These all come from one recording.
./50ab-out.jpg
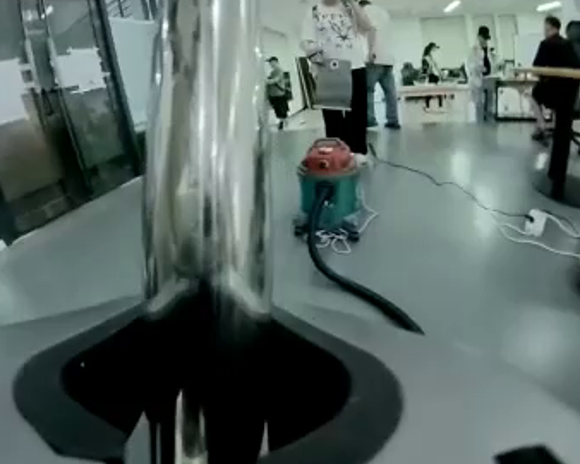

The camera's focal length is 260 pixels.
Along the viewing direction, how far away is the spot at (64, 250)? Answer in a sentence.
The distance between the camera and the spot at (64, 250) comes out to 1.37 metres.
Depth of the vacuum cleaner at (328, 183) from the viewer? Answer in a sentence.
The distance between the lens and the vacuum cleaner at (328, 183) is 1.26 metres.
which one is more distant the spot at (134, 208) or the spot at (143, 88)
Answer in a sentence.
Between the spot at (134, 208) and the spot at (143, 88), the object deeper in the scene is the spot at (143, 88).
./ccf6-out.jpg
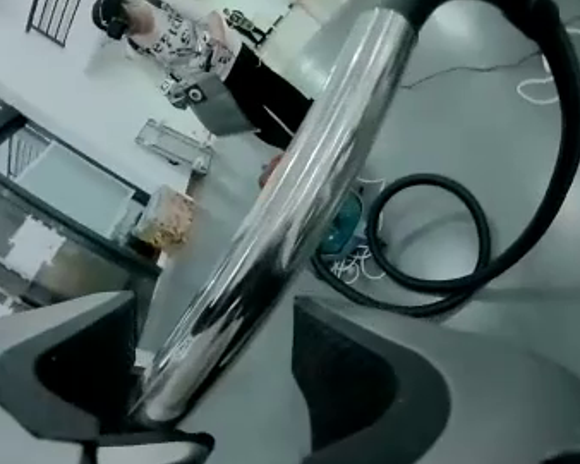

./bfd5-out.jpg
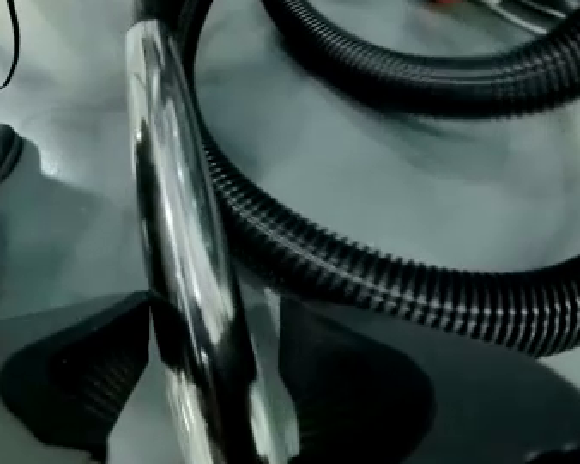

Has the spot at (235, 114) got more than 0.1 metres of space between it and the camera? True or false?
True
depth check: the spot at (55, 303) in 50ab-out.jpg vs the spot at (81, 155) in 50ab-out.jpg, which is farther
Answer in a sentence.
Of the spot at (55, 303) in 50ab-out.jpg and the spot at (81, 155) in 50ab-out.jpg, the more distant from the viewpoint is the spot at (81, 155) in 50ab-out.jpg.
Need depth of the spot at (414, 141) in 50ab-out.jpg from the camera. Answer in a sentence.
The distance from the camera to the spot at (414, 141) in 50ab-out.jpg is 2.80 metres.
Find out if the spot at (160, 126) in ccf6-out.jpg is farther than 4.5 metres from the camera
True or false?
False
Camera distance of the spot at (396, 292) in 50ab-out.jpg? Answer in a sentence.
The spot at (396, 292) in 50ab-out.jpg has a depth from the camera of 1.07 metres.
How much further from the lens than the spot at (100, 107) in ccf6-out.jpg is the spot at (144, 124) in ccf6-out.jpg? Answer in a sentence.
How much farther the spot at (144, 124) in ccf6-out.jpg is than the spot at (100, 107) in ccf6-out.jpg from the camera: 0.50 metres.
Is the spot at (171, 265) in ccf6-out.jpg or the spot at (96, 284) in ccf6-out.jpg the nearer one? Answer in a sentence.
Of the spot at (171, 265) in ccf6-out.jpg and the spot at (96, 284) in ccf6-out.jpg, the one in front from the camera's view is the spot at (96, 284) in ccf6-out.jpg.
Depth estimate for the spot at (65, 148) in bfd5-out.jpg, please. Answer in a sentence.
Along the camera's viewing axis, the spot at (65, 148) in bfd5-out.jpg is 0.20 metres out.
